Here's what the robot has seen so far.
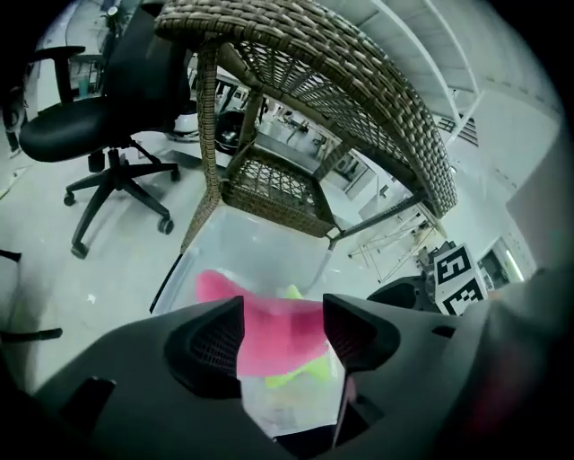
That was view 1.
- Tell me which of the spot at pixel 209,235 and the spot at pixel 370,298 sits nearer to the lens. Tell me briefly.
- The spot at pixel 370,298 is the nearer one.
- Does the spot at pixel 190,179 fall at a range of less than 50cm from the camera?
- no
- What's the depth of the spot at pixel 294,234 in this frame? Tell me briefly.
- Its depth is about 41.5cm.
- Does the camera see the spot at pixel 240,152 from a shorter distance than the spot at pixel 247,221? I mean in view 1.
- no
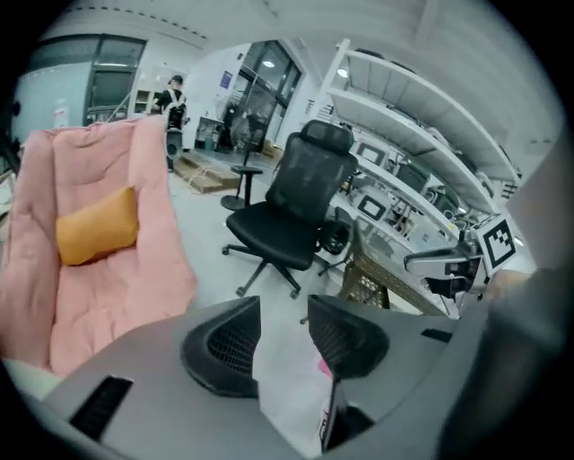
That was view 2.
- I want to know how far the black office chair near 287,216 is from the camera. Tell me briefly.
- Around 90.3cm.
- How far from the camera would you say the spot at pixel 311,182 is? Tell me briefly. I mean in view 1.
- I'd estimate 63.1cm.
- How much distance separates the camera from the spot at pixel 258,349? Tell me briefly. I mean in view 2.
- About 58.4cm.
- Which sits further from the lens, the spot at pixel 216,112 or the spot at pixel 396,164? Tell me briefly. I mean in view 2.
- That would be the spot at pixel 216,112.
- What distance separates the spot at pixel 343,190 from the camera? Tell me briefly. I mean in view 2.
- It's roughly 164.1cm from the lens.
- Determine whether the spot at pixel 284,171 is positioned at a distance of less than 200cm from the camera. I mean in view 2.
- yes
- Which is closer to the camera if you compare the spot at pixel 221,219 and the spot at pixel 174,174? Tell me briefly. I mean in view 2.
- That's the spot at pixel 221,219.
